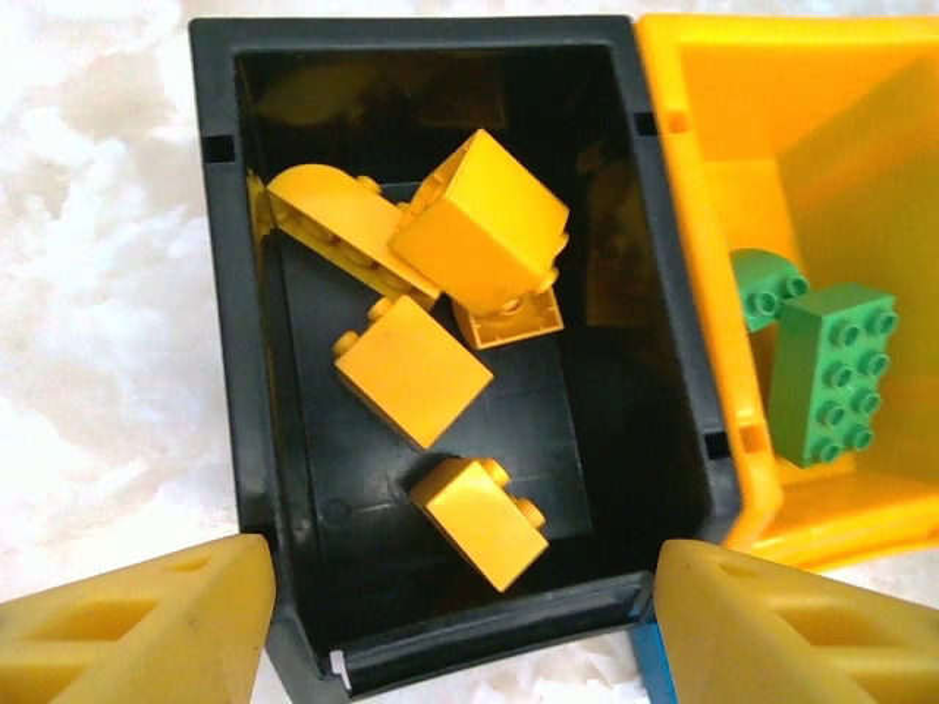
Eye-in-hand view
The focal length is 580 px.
**The orange-yellow bin at (690,220) sideways from the fingers: how far in cm?**
right by 6.1 centimetres

**find the forward offset of the orange-yellow bin at (690,220) from the fingertips along the gripper's axis
(in cm)**
approximately 8.6 centimetres

**Wrist camera view: which way, up or down, to aim the gripper at the orange-yellow bin at (690,220)?**
up

